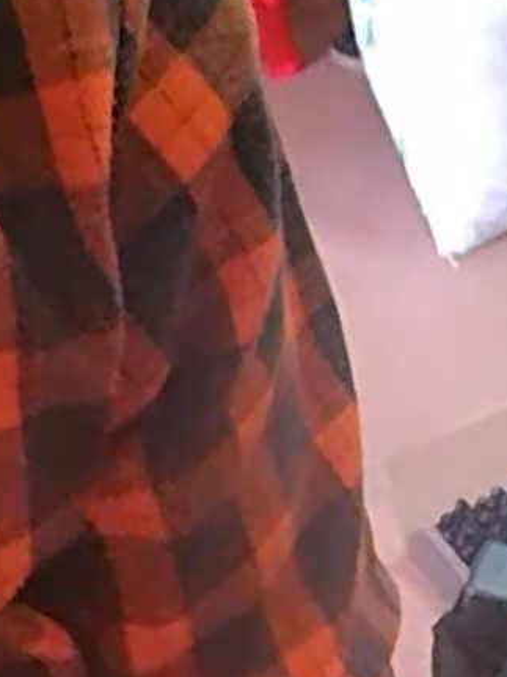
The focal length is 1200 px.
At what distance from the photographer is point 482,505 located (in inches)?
51.89

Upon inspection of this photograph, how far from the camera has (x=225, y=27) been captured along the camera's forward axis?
0.24 meters

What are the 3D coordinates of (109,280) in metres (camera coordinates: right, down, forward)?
(-0.026, -0.010, 0.220)

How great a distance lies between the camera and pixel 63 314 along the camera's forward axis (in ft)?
0.73

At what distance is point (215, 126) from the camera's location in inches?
9.46

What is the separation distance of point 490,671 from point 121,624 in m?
0.52

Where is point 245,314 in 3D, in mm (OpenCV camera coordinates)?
(-2, -5, 263)

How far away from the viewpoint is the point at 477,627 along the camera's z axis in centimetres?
81.1

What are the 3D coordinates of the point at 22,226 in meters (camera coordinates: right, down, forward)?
(-0.039, -0.019, 0.213)

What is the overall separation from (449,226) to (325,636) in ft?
4.60

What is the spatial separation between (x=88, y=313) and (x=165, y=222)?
0.03 m

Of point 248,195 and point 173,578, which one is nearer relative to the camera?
point 248,195

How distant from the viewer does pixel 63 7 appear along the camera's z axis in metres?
0.21

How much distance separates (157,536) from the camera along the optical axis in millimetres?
281

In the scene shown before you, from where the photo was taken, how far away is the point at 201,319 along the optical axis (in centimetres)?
25.6

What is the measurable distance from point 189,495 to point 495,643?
1.880 ft

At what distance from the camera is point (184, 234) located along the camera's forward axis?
0.804 feet

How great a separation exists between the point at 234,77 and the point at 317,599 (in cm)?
15.4

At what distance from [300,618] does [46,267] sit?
152mm
